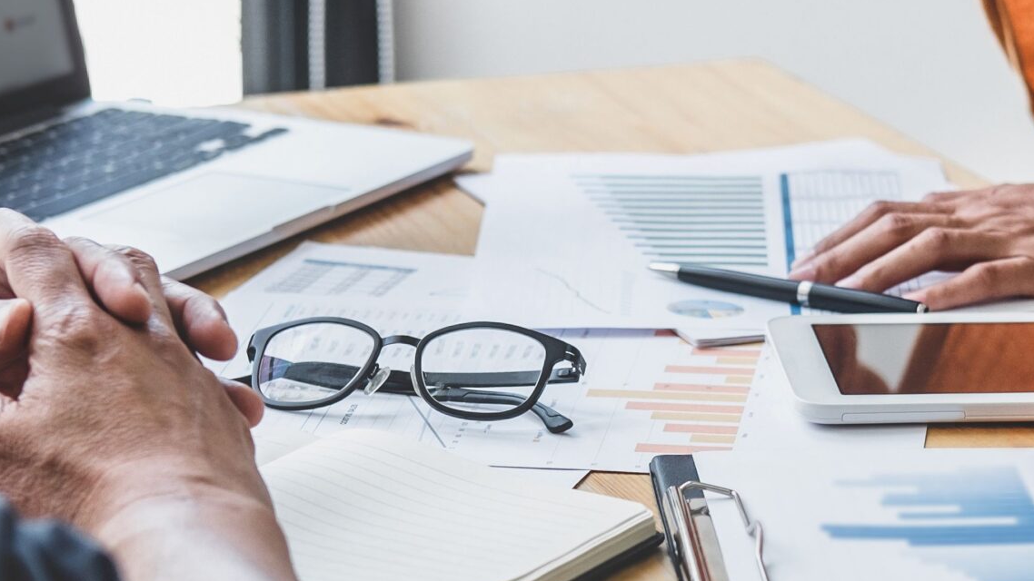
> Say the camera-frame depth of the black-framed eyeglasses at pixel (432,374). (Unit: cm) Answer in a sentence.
From the lens, the black-framed eyeglasses at pixel (432,374) is about 77.3 centimetres away.
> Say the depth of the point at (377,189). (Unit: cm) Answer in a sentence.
From the lens, the point at (377,189) is about 101.2 centimetres away.
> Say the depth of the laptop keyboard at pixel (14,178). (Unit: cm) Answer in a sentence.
From the lens, the laptop keyboard at pixel (14,178) is about 99.9 centimetres away.
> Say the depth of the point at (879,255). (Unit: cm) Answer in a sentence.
From the lens, the point at (879,255) is about 88.9 centimetres away.
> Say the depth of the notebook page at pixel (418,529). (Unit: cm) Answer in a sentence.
From the lens, the notebook page at pixel (418,529) is about 64.5 centimetres away.
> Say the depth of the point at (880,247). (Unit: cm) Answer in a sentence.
From the lens, the point at (880,247) is about 88.8 centimetres away.
